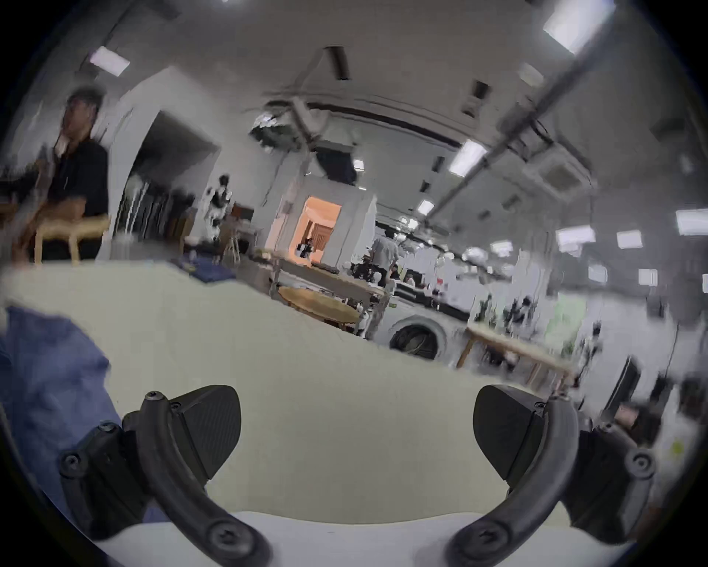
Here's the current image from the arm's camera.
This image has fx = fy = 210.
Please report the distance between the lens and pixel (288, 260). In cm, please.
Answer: Close to 136.5 centimeters.
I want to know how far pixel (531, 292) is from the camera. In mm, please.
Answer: About 4989 millimeters.
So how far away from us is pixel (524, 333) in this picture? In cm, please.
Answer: Pixel (524, 333) sits about 325.5 centimeters away.
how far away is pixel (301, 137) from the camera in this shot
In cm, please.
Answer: Around 505.9 centimeters.
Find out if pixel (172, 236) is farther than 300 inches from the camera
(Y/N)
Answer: N
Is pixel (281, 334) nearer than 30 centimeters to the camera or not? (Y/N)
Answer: N
